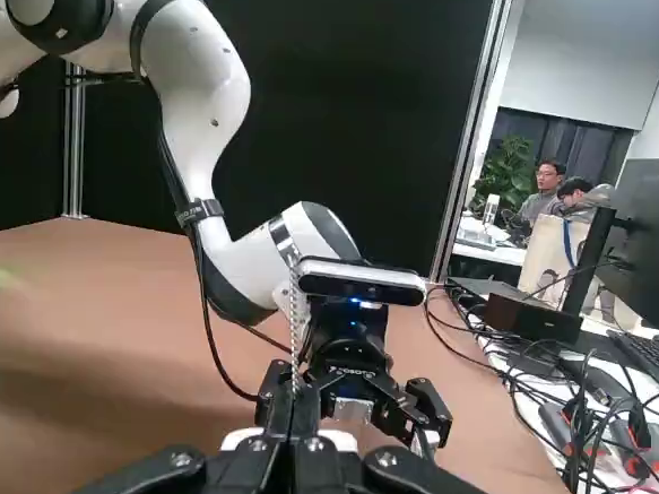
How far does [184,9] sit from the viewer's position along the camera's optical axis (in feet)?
1.671

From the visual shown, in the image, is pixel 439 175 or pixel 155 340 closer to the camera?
pixel 155 340

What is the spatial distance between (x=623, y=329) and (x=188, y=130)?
1.336 metres

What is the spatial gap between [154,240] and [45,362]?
29.45 inches

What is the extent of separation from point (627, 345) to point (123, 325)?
1.157 metres

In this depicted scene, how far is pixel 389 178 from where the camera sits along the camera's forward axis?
1.336 m

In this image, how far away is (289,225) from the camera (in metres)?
0.457

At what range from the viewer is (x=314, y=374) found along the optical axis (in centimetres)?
39.0

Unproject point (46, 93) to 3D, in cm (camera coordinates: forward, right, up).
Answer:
(125.3, -81.6, 44.4)

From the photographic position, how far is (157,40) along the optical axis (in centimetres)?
50.9

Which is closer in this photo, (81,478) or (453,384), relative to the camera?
(81,478)

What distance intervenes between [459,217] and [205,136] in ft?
3.274

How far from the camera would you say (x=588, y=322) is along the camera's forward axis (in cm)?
129.1

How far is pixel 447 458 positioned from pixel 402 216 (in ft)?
2.897

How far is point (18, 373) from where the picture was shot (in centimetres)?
56.6

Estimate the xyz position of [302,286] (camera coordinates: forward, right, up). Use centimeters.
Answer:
(40.2, -2.5, -3.7)

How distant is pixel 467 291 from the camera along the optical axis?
1221 mm

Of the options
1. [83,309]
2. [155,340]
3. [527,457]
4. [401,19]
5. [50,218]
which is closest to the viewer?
[527,457]

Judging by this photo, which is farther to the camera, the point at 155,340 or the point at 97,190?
the point at 97,190

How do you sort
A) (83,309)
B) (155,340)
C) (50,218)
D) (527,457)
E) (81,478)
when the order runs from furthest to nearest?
(50,218) → (83,309) → (155,340) → (527,457) → (81,478)

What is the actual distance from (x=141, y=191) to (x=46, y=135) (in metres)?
0.301

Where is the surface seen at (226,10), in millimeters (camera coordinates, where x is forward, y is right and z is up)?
(1258, -295, 676)

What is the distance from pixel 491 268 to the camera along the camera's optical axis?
87.17 inches
